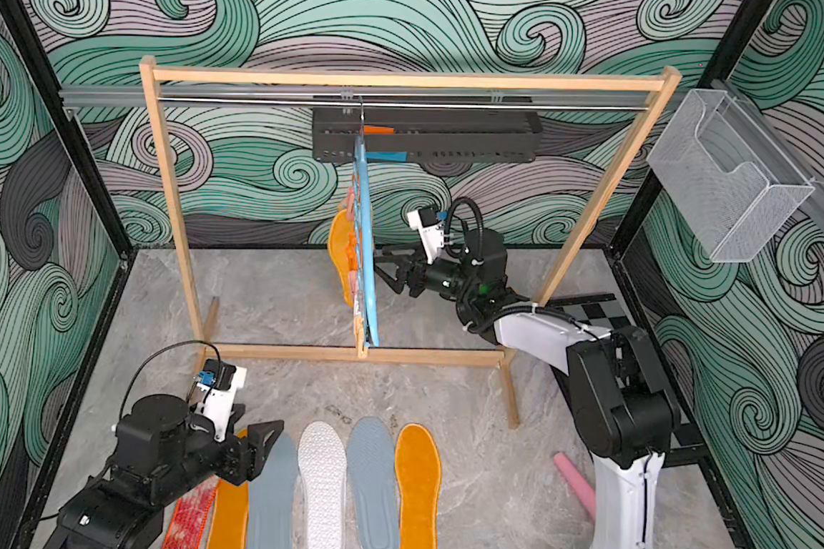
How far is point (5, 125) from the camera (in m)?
0.863
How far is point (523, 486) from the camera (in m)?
0.879
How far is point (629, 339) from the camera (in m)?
0.577
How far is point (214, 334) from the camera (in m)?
1.086
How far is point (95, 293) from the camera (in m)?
1.155
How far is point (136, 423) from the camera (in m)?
0.516
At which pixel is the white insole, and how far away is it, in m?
(322, 461), 0.897 m
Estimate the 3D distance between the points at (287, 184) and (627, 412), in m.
0.826
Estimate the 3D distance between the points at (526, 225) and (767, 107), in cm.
48.9
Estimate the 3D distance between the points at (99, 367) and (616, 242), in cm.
118.8
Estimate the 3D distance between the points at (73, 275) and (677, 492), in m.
1.190
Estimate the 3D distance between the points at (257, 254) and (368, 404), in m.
0.457
